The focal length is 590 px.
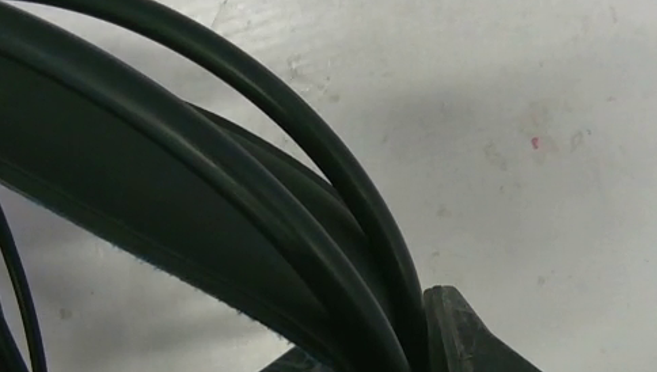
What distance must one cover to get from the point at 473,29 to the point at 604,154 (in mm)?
85

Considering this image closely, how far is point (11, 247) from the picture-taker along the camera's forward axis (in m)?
0.258

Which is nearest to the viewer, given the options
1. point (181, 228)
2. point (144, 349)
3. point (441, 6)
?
point (181, 228)

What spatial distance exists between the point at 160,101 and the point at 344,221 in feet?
0.125

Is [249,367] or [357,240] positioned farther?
[249,367]

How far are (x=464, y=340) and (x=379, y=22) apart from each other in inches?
7.26

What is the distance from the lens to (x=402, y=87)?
258 millimetres

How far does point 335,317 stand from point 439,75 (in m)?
0.191

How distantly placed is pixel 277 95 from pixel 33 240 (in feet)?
0.659

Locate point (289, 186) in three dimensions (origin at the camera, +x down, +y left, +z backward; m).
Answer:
(0.000, 0.006, -0.105)

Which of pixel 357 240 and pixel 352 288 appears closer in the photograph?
pixel 352 288

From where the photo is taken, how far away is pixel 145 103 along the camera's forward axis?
3.31 inches

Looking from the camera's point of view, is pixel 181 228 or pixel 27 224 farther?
pixel 27 224

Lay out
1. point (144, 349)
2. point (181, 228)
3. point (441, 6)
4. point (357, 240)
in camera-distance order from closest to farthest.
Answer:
1. point (181, 228)
2. point (357, 240)
3. point (441, 6)
4. point (144, 349)

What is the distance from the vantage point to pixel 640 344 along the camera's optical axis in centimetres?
27.7

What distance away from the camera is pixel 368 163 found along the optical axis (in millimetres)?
263

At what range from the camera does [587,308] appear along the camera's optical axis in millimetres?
274

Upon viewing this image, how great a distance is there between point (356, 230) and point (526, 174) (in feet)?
0.587

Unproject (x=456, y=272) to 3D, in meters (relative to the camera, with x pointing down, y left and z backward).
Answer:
(0.040, -0.061, -0.270)

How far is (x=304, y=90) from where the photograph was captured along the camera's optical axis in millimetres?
258

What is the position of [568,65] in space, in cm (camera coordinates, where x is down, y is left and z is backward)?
(-5.5, -10.8, -25.7)

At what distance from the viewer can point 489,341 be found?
0.096m

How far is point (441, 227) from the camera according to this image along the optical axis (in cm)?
26.7
